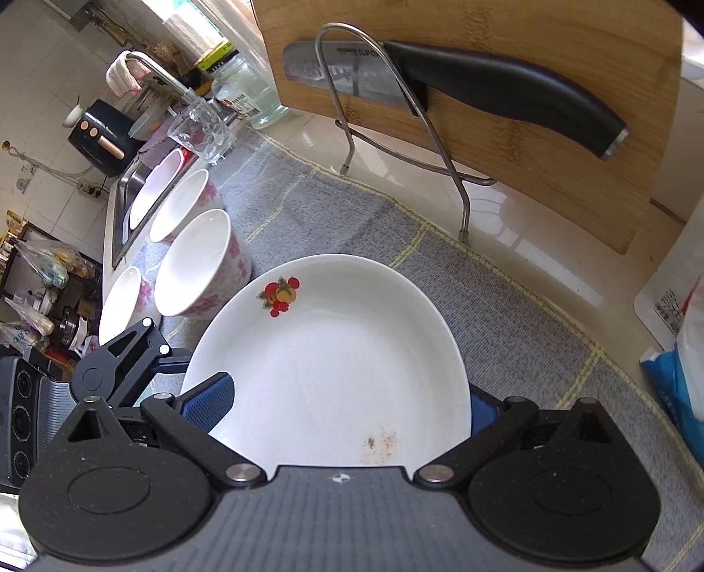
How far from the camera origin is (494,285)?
19.3cm

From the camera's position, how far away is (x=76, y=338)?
1580 millimetres

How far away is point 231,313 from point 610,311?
0.230 meters

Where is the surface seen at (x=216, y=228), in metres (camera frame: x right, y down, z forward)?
(-0.119, -0.071, 0.297)

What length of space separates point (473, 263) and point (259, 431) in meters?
0.170

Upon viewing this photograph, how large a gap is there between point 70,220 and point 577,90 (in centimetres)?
228.2

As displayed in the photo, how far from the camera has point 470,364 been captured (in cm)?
18.2

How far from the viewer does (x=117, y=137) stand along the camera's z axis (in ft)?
3.037

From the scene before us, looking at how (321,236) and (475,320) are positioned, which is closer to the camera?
(475,320)

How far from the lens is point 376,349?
155mm

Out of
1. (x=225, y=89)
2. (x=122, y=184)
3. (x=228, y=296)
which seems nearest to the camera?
(x=228, y=296)

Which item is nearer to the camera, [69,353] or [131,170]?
[131,170]

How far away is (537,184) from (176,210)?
16.72 inches

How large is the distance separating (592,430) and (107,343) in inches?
11.10

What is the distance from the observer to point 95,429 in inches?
2.66

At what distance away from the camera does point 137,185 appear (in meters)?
0.957

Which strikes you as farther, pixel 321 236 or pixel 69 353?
pixel 69 353

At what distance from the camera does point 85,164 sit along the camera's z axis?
1.389 meters

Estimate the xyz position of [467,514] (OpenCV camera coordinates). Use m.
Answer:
(0.022, 0.037, 0.045)

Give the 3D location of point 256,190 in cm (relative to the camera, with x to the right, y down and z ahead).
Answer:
(-10.0, -13.2, 36.7)

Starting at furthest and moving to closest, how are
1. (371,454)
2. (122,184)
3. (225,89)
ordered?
(122,184)
(225,89)
(371,454)

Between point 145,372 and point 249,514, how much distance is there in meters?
0.197

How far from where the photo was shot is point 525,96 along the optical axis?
0.096 meters
